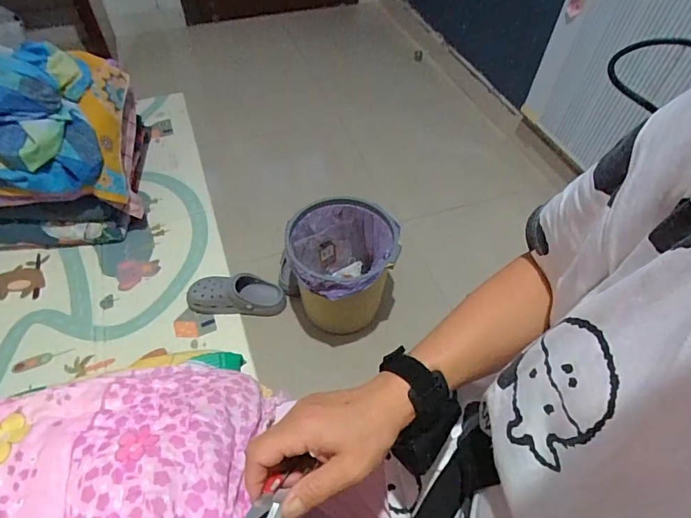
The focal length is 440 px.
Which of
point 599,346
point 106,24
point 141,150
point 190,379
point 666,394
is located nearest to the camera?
point 666,394

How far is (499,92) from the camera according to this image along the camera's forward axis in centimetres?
184.2

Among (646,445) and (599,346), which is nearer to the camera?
(646,445)

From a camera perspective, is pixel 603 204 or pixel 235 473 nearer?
pixel 603 204

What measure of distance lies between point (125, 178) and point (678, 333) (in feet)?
4.436

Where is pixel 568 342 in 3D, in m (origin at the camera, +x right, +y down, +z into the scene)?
(0.145, 0.055, 0.285)

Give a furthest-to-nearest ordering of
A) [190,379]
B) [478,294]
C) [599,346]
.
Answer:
[190,379] > [478,294] > [599,346]

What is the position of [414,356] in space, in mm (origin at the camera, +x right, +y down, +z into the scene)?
(58, 83, 371)

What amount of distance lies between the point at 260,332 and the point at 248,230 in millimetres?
532

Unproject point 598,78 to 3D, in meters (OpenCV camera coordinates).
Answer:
(0.743, -0.531, 1.286)

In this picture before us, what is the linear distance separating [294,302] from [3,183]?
79.2cm

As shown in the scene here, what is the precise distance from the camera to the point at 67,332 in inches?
44.47

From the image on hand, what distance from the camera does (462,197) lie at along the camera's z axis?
1.451 metres

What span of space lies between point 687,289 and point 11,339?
1.376 m

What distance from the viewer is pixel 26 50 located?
45.20 inches

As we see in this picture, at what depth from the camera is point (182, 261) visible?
1264 millimetres

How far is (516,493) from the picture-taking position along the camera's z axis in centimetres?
31.1

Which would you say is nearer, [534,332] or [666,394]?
[666,394]

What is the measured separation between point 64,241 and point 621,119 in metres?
1.681

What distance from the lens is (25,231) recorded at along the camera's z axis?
4.083ft

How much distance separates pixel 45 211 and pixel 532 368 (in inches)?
52.63

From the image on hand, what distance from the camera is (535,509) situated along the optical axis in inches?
11.64

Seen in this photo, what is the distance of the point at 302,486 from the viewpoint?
308 millimetres
